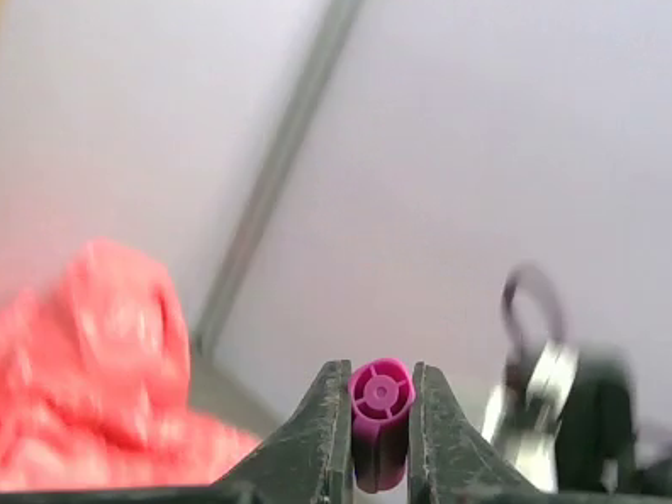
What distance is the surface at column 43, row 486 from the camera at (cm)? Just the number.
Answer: 51.8
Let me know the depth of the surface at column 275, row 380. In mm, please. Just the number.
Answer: 934
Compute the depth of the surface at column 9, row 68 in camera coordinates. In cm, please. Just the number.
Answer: 60.9
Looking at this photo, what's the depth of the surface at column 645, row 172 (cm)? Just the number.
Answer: 67.0
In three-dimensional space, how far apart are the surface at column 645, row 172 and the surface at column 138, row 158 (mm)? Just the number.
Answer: 546
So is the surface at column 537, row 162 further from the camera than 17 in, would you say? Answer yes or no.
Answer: Yes.
